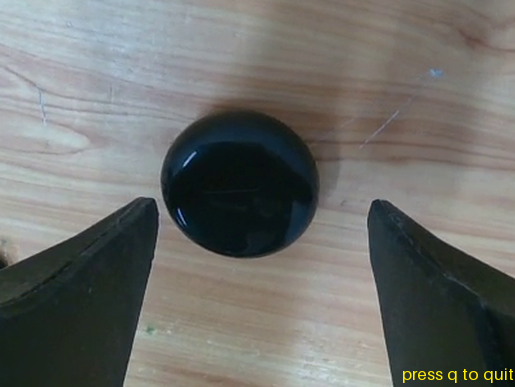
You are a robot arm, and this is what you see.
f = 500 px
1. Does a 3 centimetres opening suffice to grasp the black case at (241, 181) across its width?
no
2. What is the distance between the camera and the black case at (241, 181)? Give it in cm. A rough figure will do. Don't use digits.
fifteen centimetres
